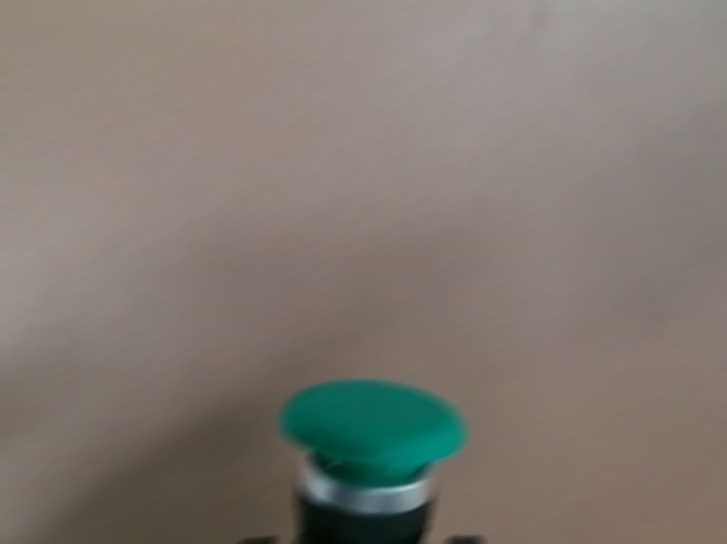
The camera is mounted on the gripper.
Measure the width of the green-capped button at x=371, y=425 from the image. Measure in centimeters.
3.6 cm.

